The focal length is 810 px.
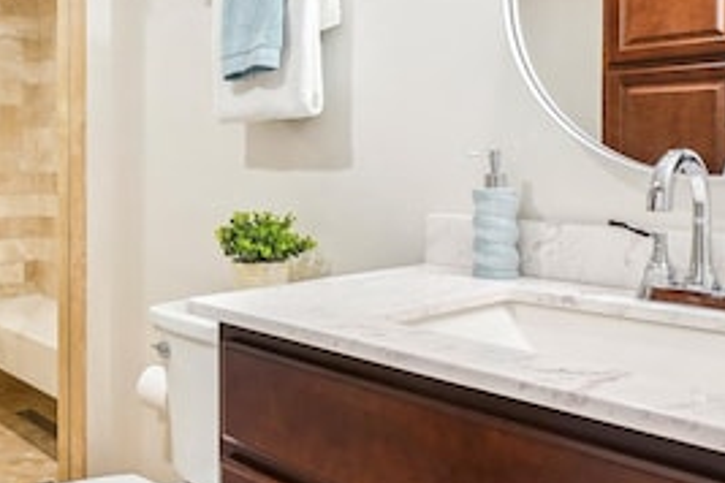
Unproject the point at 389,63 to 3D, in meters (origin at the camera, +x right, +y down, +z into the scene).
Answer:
(0.04, -0.35, 1.62)

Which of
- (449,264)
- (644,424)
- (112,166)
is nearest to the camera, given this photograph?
(644,424)

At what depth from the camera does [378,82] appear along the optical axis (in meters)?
1.64

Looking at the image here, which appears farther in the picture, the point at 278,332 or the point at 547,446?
the point at 278,332

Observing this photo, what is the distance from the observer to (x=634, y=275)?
1.34 m

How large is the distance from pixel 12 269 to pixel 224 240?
1.33 meters

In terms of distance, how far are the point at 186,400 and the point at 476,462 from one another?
82cm

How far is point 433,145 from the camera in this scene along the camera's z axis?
1.57 meters

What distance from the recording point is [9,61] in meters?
2.56

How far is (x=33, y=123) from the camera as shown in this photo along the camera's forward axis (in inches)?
99.7

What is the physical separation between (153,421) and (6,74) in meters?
1.29

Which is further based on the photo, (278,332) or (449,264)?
(449,264)

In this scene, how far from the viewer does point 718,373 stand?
45.6 inches

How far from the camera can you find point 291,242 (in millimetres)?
1673

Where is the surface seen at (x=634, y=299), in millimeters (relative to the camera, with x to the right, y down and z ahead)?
(364, 75, 1262)

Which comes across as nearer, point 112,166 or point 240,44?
point 240,44

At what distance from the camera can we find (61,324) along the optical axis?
93.0 inches

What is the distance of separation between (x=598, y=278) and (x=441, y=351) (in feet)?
1.87

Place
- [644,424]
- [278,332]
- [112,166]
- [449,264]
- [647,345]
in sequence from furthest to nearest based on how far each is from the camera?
[112,166], [449,264], [647,345], [278,332], [644,424]

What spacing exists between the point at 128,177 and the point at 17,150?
590 millimetres

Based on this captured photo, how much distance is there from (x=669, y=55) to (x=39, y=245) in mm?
2022

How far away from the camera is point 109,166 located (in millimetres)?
2330

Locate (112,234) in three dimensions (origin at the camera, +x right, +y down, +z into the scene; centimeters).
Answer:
(-75, -2, 234)
